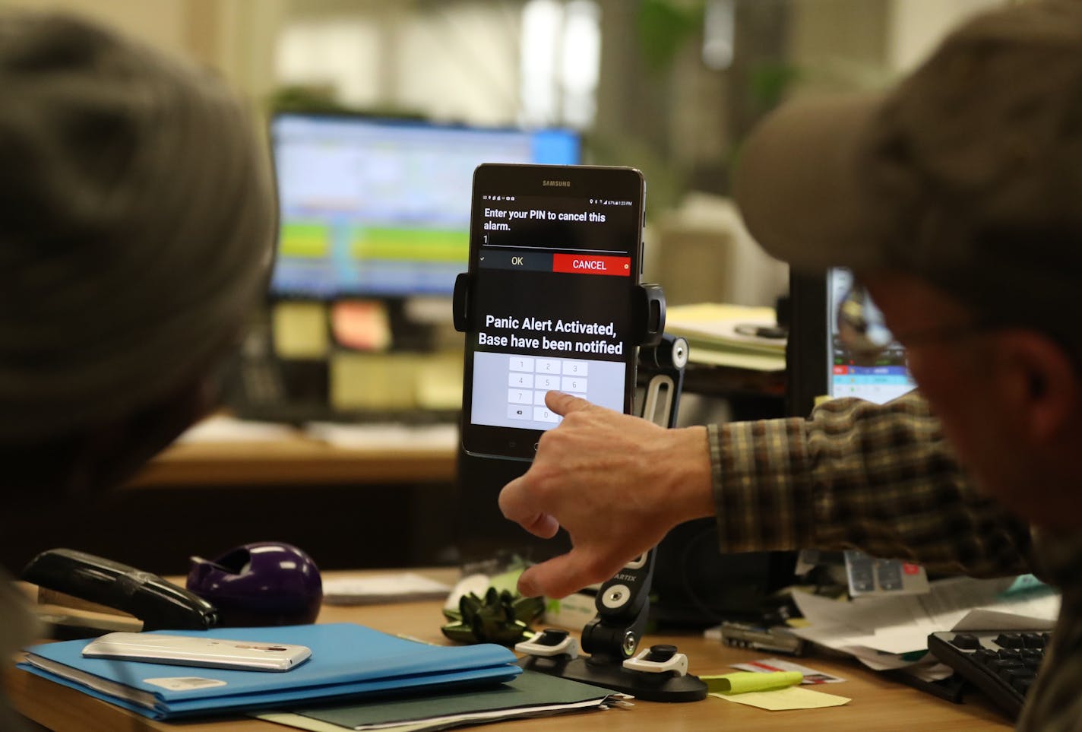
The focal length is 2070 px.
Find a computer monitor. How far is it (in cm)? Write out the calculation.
Location: (384, 199)
Edge pixels: (280, 234), (579, 137)
Apparent span = √((579 - 280)² + (234 - 137)²) = 314 px
Physical span ≈ 42.2 cm
Depth = focal length · physical span / apparent span = 2070 · 42.2 / 314 = 278.2 cm
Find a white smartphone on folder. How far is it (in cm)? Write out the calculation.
Location: (197, 652)
Edge pixels: (87, 645), (308, 658)
Apparent span = √((308 - 87)² + (658 - 645)²) = 221 px
Physical span ≈ 14.4 cm
Depth = focal length · physical span / apparent span = 2070 · 14.4 / 221 = 134.9 cm
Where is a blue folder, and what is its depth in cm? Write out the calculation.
Location: (291, 688)
Edge pixels: (18, 666), (512, 662)
Apparent span = √((512 - 18)² + (666 - 662)²) = 494 px
Physical span ≈ 31.5 cm
Depth = focal length · physical span / apparent span = 2070 · 31.5 / 494 = 132.0 cm
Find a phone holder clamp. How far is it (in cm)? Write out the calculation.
Location: (629, 590)
Edge pixels: (609, 688), (671, 337)
Apparent span = √((671 - 609)² + (688 - 337)²) = 356 px
Physical span ≈ 24.7 cm
Depth = focal length · physical span / apparent span = 2070 · 24.7 / 356 = 143.6 cm
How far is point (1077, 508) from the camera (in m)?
1.032
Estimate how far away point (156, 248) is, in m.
0.978
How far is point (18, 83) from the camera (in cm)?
97.0
